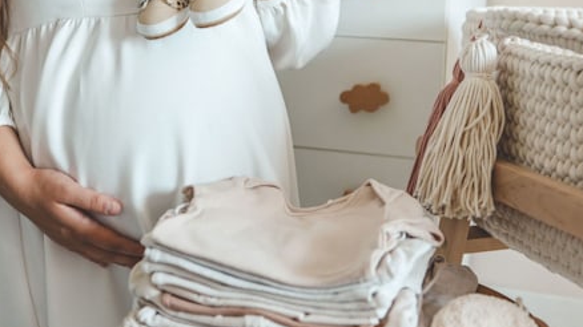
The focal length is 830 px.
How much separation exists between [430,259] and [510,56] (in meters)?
0.26

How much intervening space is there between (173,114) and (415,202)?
0.97 ft

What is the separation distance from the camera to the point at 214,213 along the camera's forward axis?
2.67 feet

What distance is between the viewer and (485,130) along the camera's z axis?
886 mm

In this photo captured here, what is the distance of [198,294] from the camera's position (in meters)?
0.74

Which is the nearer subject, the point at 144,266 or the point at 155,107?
the point at 144,266

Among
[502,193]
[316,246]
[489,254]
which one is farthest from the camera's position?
[489,254]

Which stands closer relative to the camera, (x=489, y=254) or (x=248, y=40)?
(x=248, y=40)

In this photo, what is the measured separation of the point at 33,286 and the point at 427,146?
0.52 meters

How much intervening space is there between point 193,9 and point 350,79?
499 mm

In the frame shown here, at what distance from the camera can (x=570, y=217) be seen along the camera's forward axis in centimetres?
78

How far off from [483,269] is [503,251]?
6 cm

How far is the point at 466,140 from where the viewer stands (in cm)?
89

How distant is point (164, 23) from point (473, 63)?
33 centimetres

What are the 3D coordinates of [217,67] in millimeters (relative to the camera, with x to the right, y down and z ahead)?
(-85, -112, 958)

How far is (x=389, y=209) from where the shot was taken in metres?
0.80

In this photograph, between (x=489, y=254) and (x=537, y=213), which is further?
(x=489, y=254)

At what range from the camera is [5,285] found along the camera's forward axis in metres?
1.04

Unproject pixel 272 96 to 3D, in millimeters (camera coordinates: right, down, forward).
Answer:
(-24, -83, 1018)

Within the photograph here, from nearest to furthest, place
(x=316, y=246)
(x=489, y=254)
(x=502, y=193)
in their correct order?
(x=316, y=246), (x=502, y=193), (x=489, y=254)

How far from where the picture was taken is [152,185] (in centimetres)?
94

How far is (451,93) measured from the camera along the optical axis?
96 centimetres

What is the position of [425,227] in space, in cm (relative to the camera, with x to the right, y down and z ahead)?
(13, 6, 77)
